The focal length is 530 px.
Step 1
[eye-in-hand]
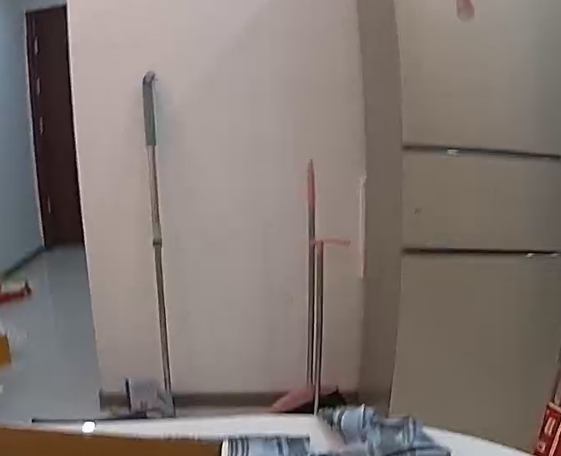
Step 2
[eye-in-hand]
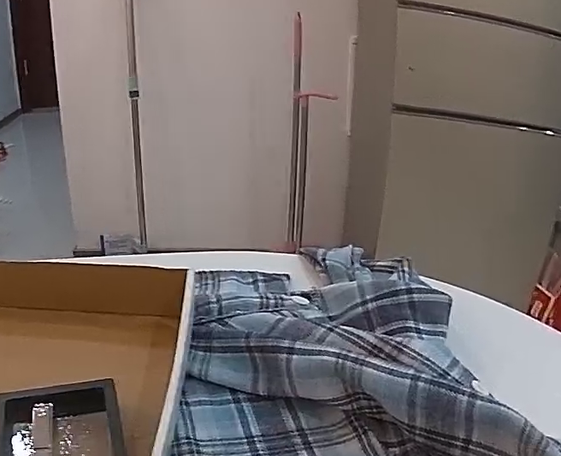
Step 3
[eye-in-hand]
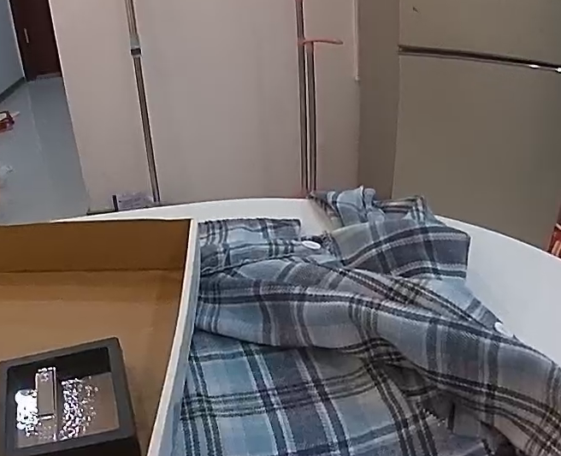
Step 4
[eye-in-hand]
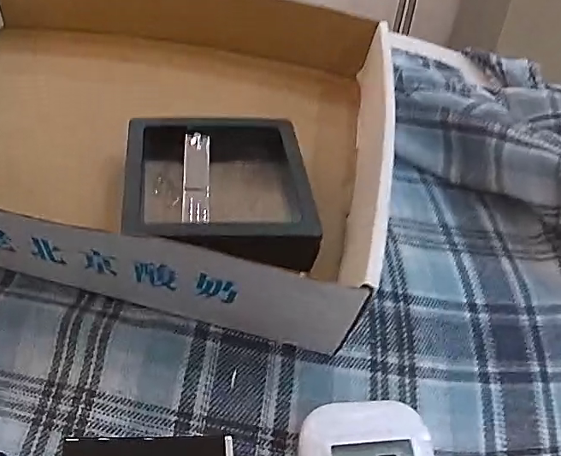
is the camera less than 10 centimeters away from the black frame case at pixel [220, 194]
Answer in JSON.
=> {"estimate": false}
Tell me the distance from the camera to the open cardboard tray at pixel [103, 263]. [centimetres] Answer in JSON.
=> {"estimate_cm": 15}
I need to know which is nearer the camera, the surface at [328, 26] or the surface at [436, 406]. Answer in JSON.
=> {"estimate": "surface at [436, 406]"}
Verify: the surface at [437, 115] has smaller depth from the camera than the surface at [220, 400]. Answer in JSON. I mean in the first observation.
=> {"estimate": true}
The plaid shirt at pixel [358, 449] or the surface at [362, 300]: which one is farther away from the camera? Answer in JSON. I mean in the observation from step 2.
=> {"estimate": "surface at [362, 300]"}
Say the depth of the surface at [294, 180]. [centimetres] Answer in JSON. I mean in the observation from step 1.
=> {"estimate_cm": 170}
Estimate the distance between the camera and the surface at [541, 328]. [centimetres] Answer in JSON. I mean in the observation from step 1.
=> {"estimate_cm": 132}
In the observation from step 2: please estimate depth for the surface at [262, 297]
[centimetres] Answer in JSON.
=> {"estimate_cm": 36}
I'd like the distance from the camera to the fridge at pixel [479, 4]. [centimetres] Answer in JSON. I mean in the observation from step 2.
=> {"estimate_cm": 108}
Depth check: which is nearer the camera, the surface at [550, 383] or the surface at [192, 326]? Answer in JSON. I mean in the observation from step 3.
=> {"estimate": "surface at [550, 383]"}
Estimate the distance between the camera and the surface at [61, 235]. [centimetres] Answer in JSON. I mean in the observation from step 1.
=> {"estimate_cm": 429}
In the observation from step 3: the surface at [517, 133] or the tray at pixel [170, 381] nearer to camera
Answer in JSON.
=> {"estimate": "tray at pixel [170, 381]"}
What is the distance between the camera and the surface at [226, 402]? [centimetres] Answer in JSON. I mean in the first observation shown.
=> {"estimate_cm": 182}
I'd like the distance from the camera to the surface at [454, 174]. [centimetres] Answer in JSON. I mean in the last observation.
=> {"estimate_cm": 25}
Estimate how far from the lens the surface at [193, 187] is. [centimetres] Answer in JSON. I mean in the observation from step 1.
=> {"estimate_cm": 168}
